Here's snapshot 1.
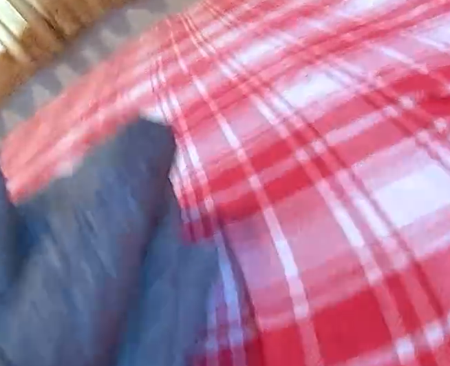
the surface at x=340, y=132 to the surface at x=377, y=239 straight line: 11.2 cm.
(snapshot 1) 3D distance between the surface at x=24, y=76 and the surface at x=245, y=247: 228.4 cm.
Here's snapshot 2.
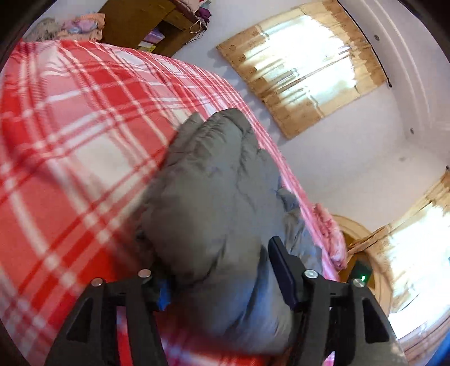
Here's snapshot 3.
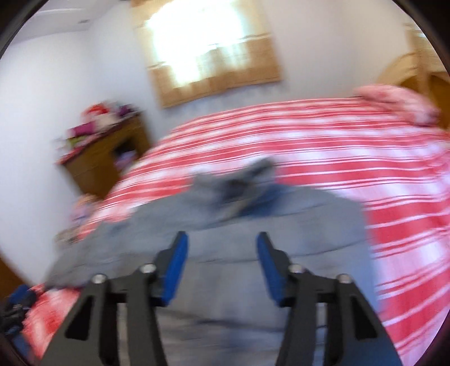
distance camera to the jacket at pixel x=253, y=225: 26.4 cm.
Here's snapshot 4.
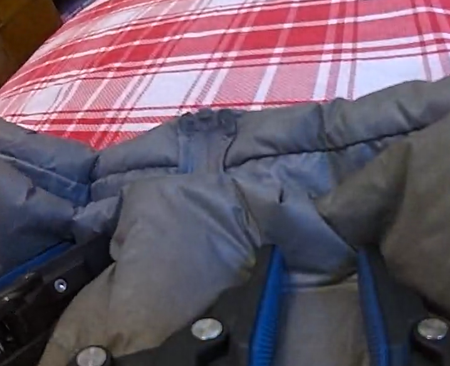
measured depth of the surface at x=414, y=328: 7.6 cm.
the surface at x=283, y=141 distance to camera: 13.4 cm.
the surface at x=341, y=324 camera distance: 10.3 cm.
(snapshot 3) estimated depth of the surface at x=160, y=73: 156.5 cm.
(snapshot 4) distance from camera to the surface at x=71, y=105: 31.0 cm.
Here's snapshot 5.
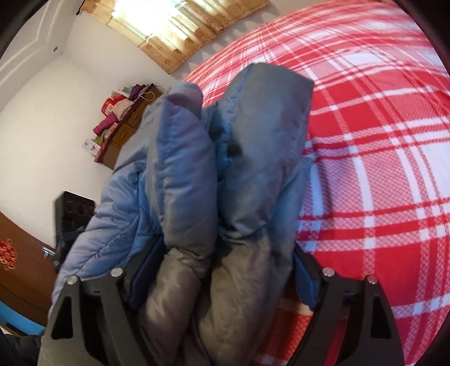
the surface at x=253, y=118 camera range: 7.9 cm.
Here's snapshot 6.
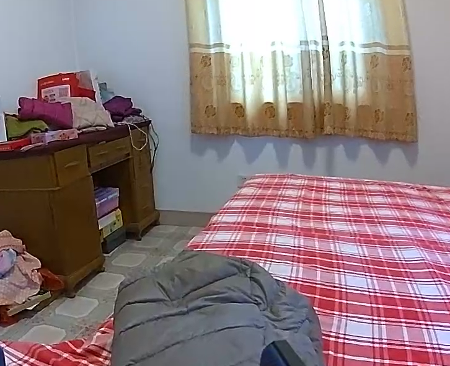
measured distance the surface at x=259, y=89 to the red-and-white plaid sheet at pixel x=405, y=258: 174.6 cm.
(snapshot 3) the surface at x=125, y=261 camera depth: 26.2 cm.
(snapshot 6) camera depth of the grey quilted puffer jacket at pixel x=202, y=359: 36.7 cm.
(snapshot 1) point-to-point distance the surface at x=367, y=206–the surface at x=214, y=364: 12.7 cm.
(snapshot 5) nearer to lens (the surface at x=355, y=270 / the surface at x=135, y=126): The surface at x=355, y=270.
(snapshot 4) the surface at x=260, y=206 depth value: 12.7 cm.
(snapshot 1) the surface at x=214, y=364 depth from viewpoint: 20.6 cm.
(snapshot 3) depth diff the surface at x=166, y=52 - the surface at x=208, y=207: 107.5 cm.
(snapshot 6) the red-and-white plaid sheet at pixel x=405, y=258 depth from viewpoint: 78.5 cm.
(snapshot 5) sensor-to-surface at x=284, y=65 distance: 22.0 cm.
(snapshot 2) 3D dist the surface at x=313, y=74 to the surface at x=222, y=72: 108.3 cm.
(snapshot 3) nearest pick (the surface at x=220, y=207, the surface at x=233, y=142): The surface at x=220, y=207.
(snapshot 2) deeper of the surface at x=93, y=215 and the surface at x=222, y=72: The surface at x=222, y=72.
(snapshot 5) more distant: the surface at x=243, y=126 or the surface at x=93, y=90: The surface at x=93, y=90.
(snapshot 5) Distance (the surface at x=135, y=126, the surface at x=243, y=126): 202.7 cm.
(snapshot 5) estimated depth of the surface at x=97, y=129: 168.2 cm.
